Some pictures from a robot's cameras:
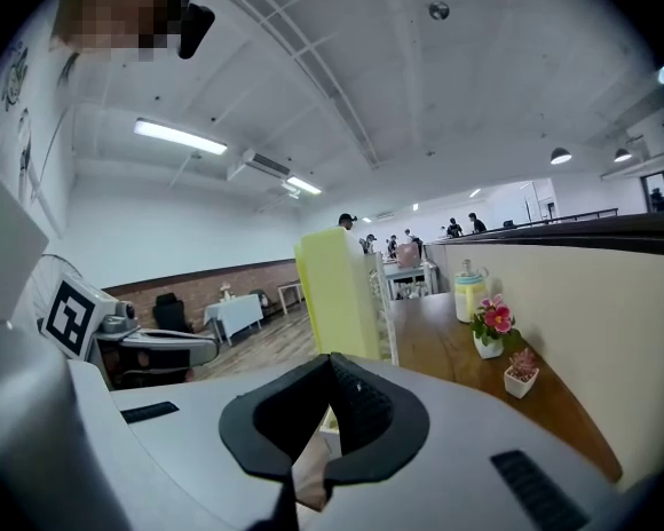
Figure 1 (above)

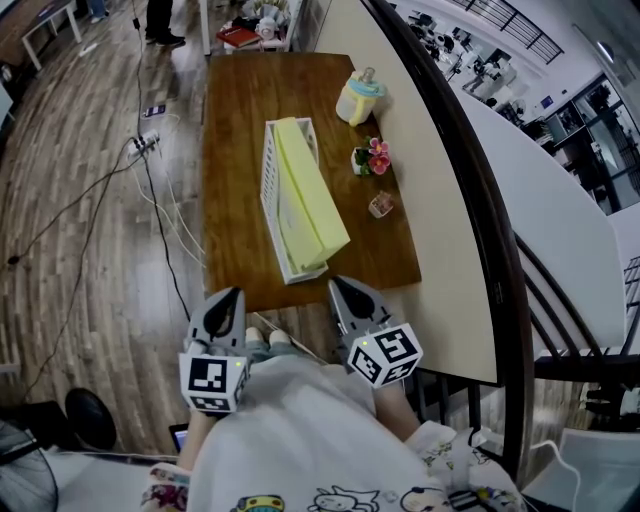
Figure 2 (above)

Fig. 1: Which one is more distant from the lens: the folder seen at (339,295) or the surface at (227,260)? the surface at (227,260)
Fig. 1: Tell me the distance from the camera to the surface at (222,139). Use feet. approx. 7.0ft
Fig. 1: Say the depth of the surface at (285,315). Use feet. approx. 13.6ft
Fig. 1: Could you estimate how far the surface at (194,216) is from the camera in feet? approx. 9.2ft
